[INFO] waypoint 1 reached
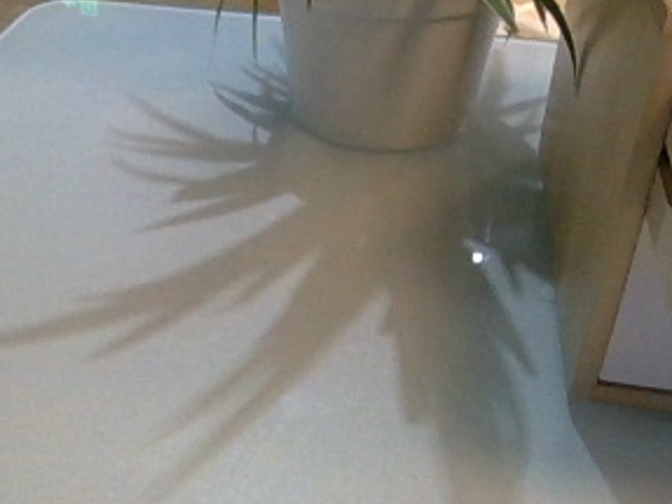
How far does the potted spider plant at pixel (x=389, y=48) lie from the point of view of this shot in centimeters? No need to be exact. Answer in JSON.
{"estimate_cm": 62}
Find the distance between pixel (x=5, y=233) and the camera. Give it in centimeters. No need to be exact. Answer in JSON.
{"estimate_cm": 58}
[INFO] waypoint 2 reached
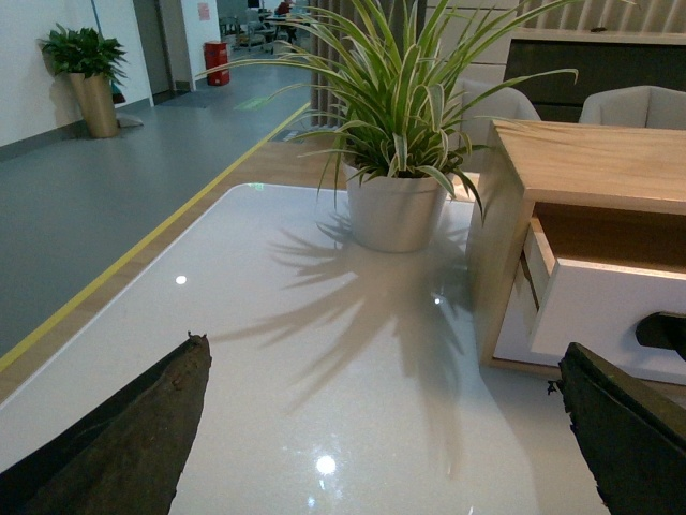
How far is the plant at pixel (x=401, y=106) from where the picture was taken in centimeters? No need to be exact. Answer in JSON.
{"estimate_cm": 56}
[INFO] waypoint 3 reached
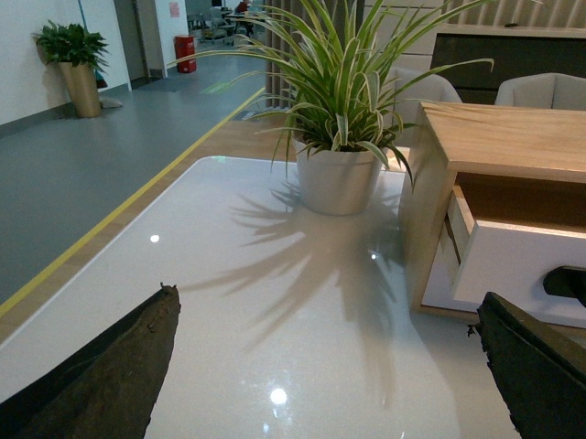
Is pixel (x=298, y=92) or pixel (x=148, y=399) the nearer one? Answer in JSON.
{"estimate": "pixel (x=148, y=399)"}
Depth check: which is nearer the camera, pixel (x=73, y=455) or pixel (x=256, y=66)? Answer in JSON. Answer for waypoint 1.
{"estimate": "pixel (x=73, y=455)"}
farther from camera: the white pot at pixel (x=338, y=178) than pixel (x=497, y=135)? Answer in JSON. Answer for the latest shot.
{"estimate": true}
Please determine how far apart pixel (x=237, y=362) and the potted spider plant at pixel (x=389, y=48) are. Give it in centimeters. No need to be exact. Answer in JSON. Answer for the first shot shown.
{"estimate_cm": 25}
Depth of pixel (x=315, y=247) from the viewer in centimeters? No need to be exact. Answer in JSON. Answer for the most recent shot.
{"estimate_cm": 60}
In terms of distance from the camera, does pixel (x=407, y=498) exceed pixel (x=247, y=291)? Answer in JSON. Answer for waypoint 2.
{"estimate": false}
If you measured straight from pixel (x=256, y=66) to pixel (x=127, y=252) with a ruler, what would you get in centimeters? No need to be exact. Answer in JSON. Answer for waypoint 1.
{"estimate_cm": 28}
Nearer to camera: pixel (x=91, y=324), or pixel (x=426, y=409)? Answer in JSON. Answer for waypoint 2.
{"estimate": "pixel (x=426, y=409)"}
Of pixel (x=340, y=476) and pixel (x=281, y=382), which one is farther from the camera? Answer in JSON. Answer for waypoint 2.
{"estimate": "pixel (x=281, y=382)"}
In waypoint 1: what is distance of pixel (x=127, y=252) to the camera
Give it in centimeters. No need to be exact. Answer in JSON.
{"estimate_cm": 57}
